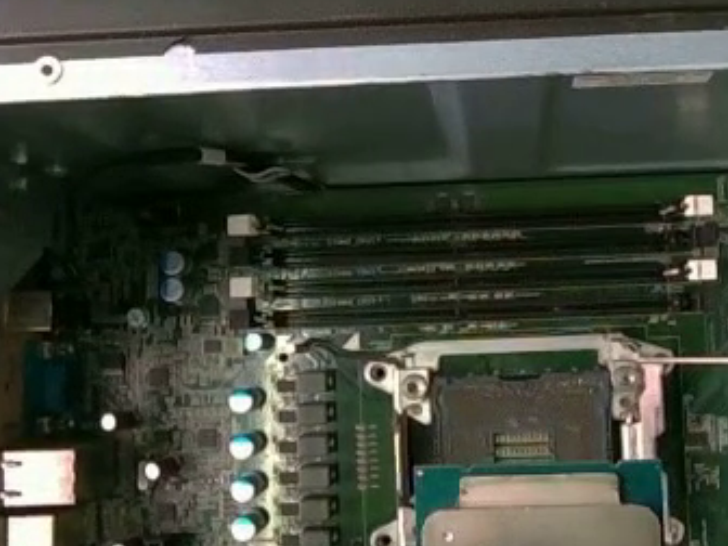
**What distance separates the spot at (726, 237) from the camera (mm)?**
It's 273 mm away.

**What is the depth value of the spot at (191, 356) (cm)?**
Roughly 30.2 cm.

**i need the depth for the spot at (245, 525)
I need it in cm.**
28.9 cm.

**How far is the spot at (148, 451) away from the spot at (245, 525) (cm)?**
~4.3 cm

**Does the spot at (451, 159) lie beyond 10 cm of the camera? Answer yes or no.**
Yes

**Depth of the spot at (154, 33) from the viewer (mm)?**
That's 152 mm.

